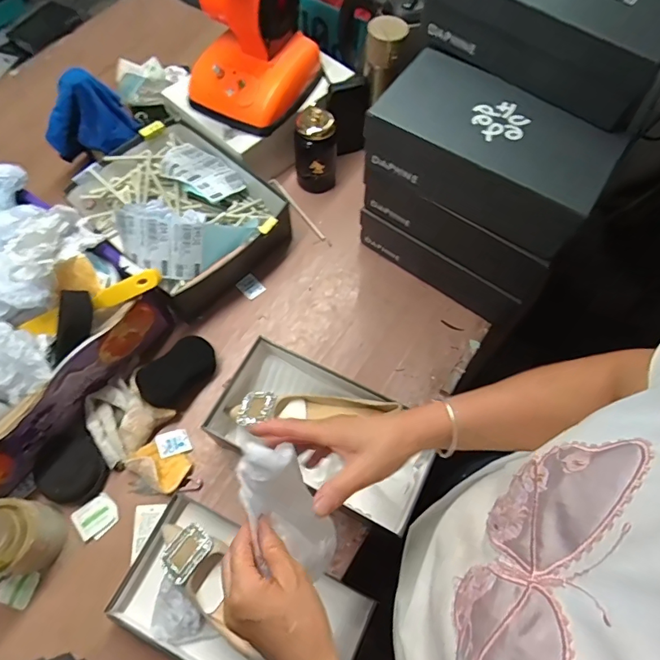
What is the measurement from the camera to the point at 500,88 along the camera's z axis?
60.2 cm

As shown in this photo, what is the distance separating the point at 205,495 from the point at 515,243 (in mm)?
557

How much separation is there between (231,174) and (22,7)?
206.4 cm

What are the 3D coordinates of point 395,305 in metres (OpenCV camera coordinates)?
(0.116, -0.043, 0.808)

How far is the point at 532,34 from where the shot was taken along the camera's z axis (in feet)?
1.798

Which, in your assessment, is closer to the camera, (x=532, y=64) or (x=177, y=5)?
(x=532, y=64)

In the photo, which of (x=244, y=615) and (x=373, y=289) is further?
(x=373, y=289)

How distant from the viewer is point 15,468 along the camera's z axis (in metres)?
0.620

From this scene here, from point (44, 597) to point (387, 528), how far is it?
468mm

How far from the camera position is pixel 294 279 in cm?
79.6

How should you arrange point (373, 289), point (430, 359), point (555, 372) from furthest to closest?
1. point (373, 289)
2. point (430, 359)
3. point (555, 372)

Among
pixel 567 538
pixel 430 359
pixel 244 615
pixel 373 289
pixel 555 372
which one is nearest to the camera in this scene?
pixel 567 538

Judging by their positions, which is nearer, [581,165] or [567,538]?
[567,538]

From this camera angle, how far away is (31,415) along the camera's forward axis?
595mm

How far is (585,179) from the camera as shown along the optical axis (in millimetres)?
518

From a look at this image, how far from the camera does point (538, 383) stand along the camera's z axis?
42.2 cm

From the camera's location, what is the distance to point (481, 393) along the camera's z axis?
1.413ft

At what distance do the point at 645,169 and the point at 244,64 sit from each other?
2.361 ft

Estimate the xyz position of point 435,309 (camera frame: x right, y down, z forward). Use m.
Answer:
(0.182, -0.036, 0.785)

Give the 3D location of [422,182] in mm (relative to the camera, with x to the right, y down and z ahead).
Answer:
(126, -202, 621)

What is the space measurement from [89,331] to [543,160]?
60.5 cm

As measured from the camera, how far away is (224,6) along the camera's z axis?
0.722m

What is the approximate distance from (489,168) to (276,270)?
428 mm
